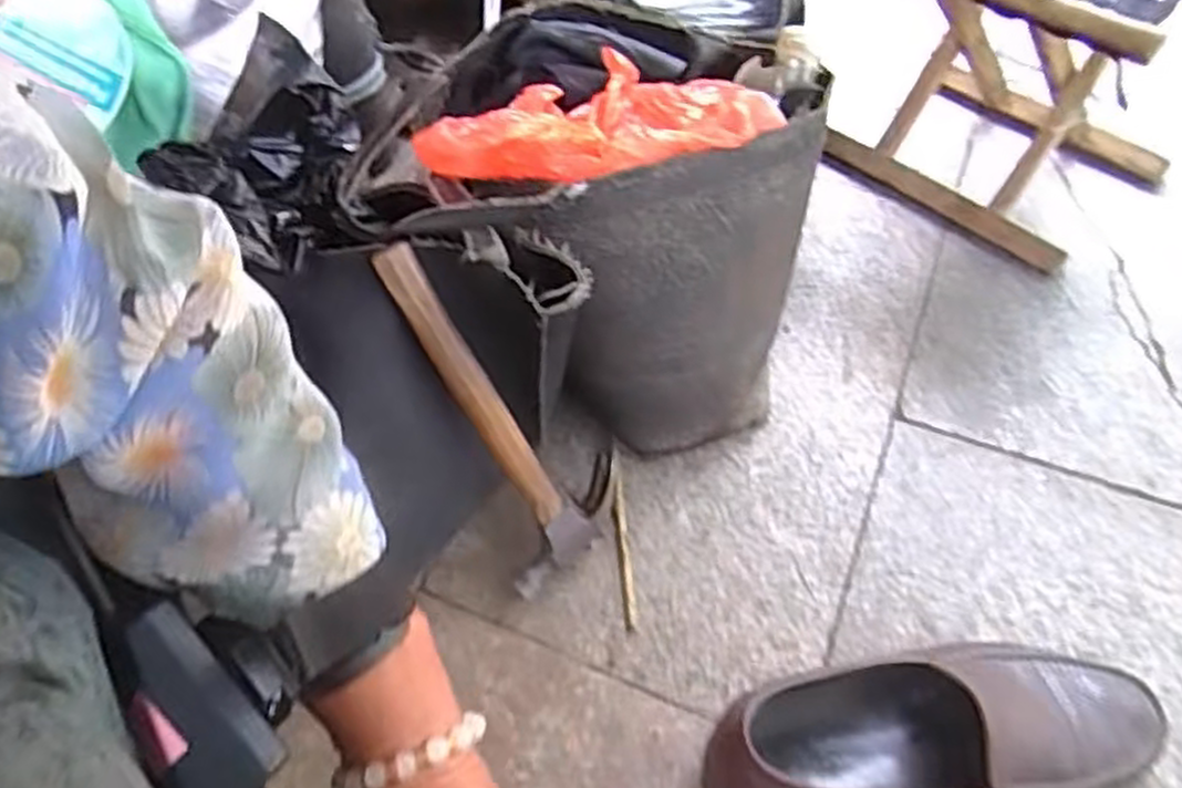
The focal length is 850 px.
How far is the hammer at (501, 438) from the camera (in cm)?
60.1
